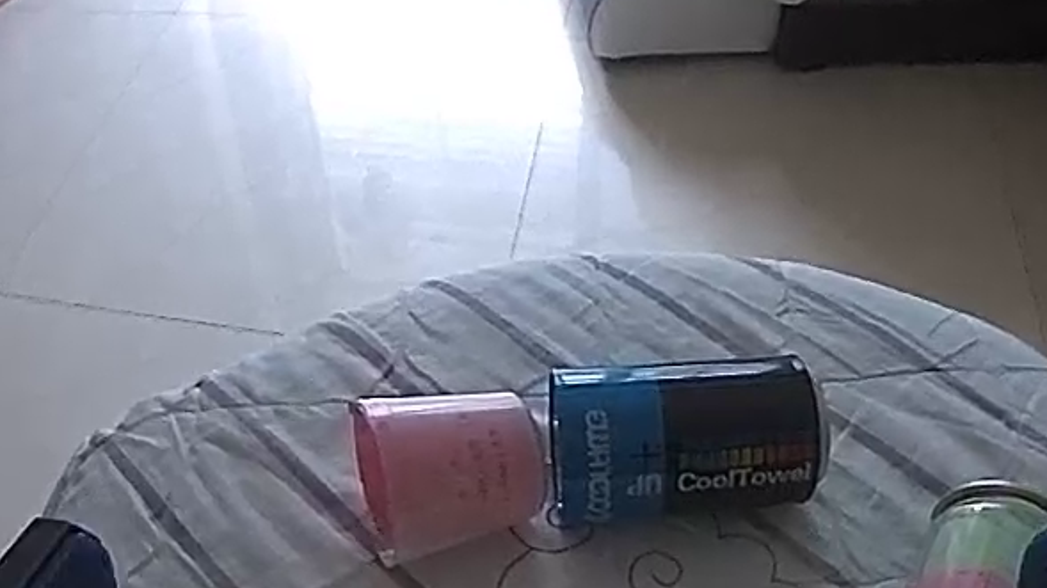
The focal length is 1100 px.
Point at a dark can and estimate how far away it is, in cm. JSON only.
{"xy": [647, 441], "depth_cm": 42.6}
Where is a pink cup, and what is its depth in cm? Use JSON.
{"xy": [450, 473], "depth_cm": 42.0}
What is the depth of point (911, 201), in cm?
171.4
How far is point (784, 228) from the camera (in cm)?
166.2
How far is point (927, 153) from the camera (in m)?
1.81
